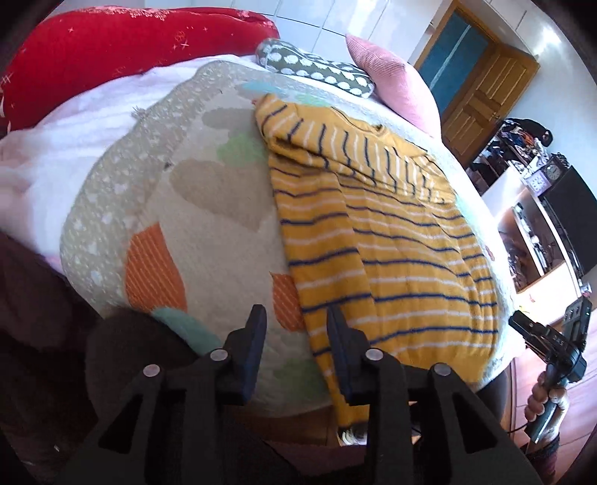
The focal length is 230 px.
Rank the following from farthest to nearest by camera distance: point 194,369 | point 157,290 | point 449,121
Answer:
point 449,121
point 157,290
point 194,369

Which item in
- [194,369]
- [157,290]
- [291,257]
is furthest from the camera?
[291,257]

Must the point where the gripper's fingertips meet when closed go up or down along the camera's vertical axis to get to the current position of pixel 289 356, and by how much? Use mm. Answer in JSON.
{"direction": "down", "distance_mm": 52}

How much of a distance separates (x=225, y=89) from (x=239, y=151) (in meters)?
0.249

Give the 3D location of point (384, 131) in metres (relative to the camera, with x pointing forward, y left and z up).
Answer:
(0.446, -0.200, 0.272)

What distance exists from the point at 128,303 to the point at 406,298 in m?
0.264

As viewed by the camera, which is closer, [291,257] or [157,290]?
[157,290]

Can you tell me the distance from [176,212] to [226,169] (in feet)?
0.286

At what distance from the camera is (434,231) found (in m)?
0.297

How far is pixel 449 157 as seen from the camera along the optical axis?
61.5 cm

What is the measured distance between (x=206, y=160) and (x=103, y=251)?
156mm

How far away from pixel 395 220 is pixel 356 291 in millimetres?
143

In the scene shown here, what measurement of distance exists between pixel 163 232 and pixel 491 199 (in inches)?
80.53

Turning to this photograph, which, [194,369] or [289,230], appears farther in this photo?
[289,230]

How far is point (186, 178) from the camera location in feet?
0.705

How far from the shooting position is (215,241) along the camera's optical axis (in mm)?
191

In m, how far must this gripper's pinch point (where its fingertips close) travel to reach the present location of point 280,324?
0.059

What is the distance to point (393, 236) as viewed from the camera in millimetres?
259

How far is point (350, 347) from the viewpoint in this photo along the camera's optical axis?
0.268 feet

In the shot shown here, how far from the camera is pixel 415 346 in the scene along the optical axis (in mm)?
197

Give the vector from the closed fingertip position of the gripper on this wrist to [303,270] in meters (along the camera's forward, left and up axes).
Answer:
(0.069, -0.007, 0.018)

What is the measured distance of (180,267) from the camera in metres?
0.172

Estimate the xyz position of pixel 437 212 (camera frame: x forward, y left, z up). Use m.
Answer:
(0.345, -0.246, 0.067)

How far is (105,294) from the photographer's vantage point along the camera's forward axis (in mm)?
148

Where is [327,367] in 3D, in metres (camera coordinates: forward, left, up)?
(0.165, -0.025, -0.092)

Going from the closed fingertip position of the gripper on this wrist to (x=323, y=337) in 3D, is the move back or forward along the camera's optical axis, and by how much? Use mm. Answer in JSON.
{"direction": "forward", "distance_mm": 48}
